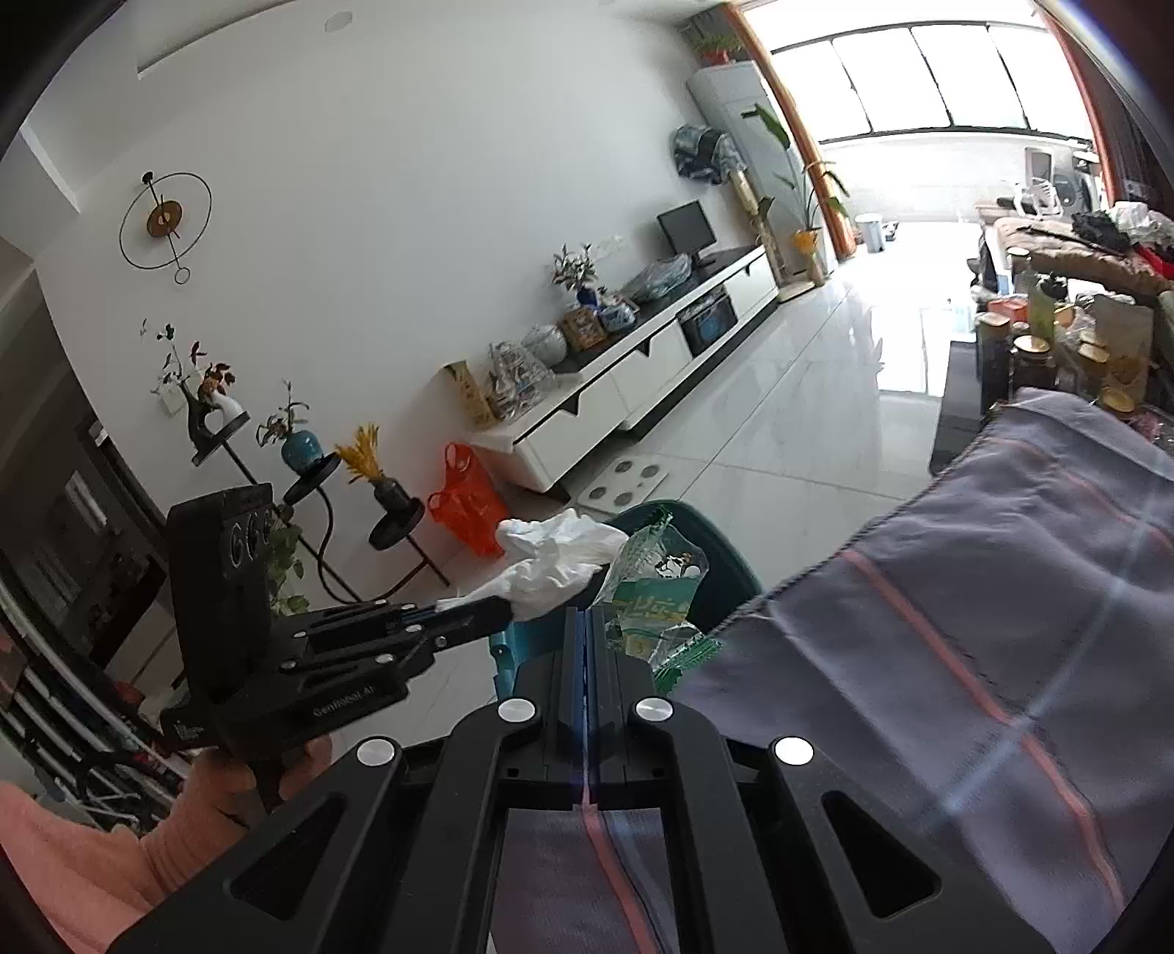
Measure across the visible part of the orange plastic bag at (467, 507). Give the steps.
Actual size ≈ 35.9 cm
Endpoints: (446, 470), (494, 556)
Size in the image = √((494 - 446)² + (556 - 470)²) = 98 px
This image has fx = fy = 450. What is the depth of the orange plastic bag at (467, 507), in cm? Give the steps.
Depth = focal length · actual size / size in the image = 450 · 35.9 / 98 = 164.8 cm
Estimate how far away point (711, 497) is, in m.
1.385
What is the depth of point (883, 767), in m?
0.109
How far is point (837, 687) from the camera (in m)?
0.144
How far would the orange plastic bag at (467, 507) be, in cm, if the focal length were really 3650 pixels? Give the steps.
Depth = focal length · actual size / size in the image = 3650 · 35.9 / 98 = 1337.1 cm
